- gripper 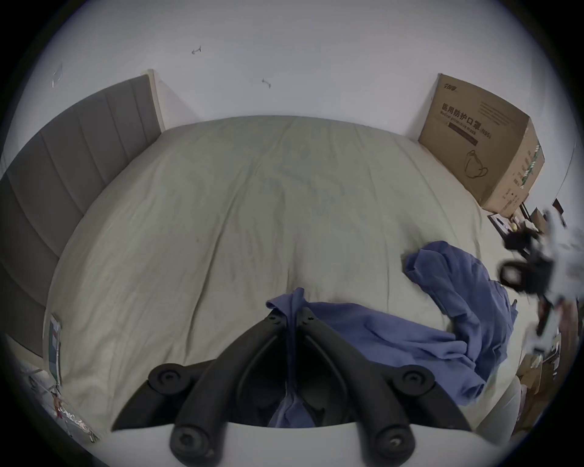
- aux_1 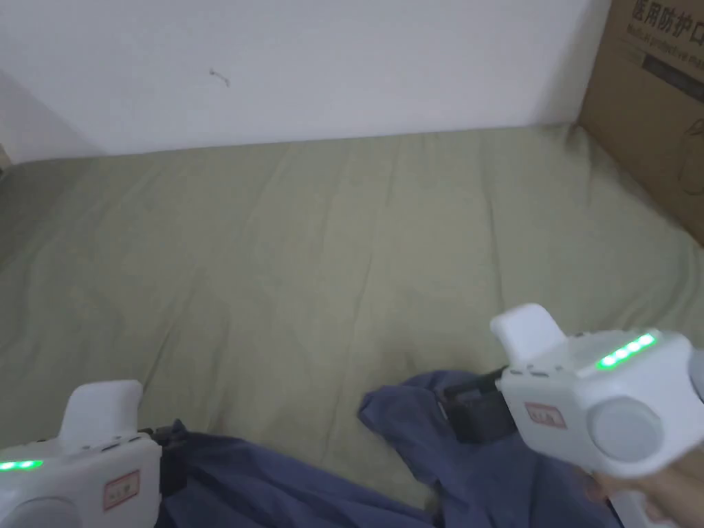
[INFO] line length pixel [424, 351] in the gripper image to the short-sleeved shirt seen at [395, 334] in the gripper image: 6.1 centimetres.
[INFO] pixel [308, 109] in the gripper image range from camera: 70.2 centimetres.
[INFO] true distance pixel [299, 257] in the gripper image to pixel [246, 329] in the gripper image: 11.8 centimetres.
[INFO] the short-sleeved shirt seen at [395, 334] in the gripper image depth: 16.9 centimetres.
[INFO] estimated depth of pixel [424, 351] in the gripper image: 15.2 centimetres.
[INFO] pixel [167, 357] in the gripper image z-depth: 13.8 centimetres.
